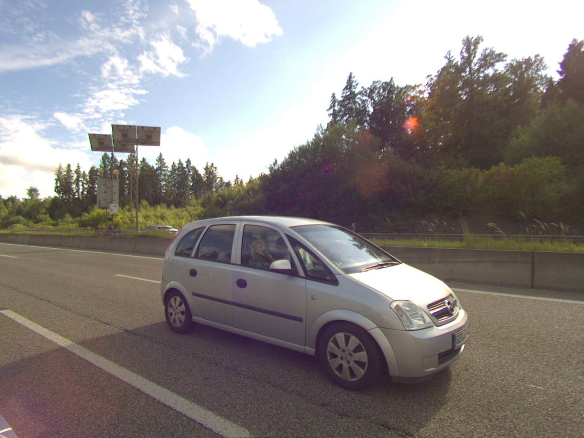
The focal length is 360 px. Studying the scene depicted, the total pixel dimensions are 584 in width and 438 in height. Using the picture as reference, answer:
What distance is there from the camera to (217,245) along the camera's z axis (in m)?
4.52

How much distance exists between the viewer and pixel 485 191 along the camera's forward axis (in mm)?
32687

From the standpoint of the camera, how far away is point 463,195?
108 feet

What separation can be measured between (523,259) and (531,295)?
1490mm

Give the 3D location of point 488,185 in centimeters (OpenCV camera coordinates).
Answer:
(1691, -286, 3298)

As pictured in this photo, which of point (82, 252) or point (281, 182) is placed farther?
point (281, 182)

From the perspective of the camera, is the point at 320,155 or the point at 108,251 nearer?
the point at 108,251

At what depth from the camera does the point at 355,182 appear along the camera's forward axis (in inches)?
1393

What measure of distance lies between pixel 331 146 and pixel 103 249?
2200 centimetres

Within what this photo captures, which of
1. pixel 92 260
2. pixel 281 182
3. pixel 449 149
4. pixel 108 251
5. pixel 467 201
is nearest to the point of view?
pixel 92 260

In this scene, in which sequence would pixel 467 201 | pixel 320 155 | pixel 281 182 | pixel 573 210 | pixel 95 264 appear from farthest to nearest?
pixel 281 182 > pixel 320 155 > pixel 467 201 > pixel 573 210 > pixel 95 264

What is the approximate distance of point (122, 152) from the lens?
943 inches

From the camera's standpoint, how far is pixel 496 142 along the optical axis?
56559 millimetres

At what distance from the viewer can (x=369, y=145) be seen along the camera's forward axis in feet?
118

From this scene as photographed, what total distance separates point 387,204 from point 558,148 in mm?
22818

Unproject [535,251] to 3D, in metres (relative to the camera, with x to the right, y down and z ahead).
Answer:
(5.53, 0.73, 8.78)

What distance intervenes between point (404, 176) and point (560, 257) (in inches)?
1086

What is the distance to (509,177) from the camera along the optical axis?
102ft

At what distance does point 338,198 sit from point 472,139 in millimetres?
31426

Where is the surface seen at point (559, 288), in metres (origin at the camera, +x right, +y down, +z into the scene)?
(5.69, 1.45, 8.27)

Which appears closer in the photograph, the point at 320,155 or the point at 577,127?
the point at 320,155

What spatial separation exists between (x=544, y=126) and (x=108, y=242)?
1891 inches

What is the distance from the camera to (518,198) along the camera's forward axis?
29.2 m
